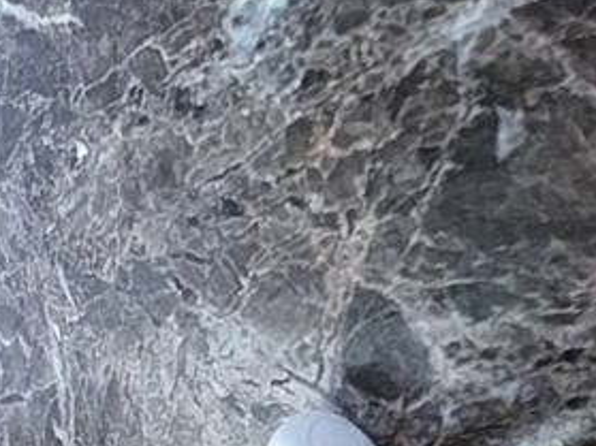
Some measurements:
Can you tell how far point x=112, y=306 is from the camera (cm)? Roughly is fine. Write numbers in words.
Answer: Fifteen centimetres
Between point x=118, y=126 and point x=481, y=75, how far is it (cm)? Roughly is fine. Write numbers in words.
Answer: Eight centimetres
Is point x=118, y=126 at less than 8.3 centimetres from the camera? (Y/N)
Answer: N
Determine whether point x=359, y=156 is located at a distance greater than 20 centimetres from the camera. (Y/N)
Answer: N
